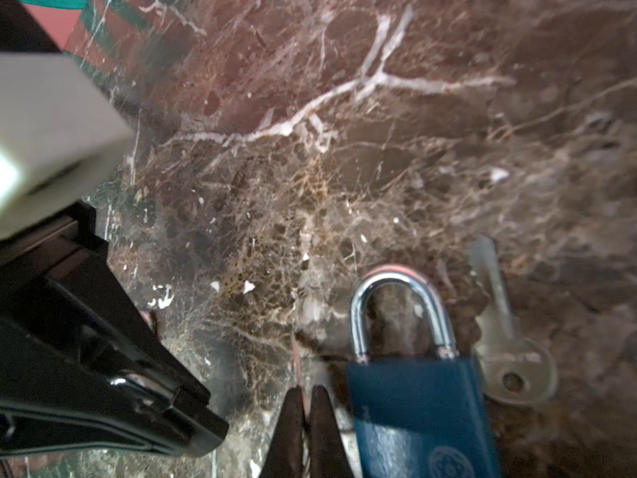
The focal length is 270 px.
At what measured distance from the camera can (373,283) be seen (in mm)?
89

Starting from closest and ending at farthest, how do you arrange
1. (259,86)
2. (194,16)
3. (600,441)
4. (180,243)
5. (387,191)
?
(600,441) → (387,191) → (259,86) → (180,243) → (194,16)

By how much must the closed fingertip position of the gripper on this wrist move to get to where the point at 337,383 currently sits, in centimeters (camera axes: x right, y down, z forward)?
(1.4, -0.2, 0.9)

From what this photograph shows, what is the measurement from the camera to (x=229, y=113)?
164mm

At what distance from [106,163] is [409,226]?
9.5 cm

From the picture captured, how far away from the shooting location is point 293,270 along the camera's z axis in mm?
121

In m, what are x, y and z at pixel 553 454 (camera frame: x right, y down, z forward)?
(0.058, 0.049, 0.067)

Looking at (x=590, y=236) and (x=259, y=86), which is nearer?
(x=590, y=236)

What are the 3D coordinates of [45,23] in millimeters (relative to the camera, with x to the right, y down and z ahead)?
(-522, -386, 495)

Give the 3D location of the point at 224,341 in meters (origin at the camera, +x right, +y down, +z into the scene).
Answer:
(-0.051, 0.052, 0.140)

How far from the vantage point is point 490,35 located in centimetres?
9.0

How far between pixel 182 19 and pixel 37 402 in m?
0.26

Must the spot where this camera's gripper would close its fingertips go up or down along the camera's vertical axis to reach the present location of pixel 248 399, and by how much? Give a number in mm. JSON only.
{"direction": "down", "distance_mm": 19}

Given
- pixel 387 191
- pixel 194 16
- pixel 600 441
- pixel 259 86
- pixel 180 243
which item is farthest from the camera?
pixel 194 16

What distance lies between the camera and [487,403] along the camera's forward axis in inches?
2.98

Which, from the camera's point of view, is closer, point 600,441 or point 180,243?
point 600,441

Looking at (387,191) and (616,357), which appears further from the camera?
(387,191)

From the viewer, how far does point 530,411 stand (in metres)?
0.07

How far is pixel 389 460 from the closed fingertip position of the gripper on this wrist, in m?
0.03

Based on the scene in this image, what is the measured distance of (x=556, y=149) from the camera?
7.6cm

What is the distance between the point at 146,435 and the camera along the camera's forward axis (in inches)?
3.66

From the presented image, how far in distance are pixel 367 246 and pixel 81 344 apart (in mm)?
109

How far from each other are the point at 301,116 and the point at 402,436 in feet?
0.41

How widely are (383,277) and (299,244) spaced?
4.5 centimetres

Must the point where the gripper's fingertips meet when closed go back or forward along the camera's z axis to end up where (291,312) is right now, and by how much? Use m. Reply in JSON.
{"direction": "forward", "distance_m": 0.026}

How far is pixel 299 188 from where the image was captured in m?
0.12

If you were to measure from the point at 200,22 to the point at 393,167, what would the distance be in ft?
0.65
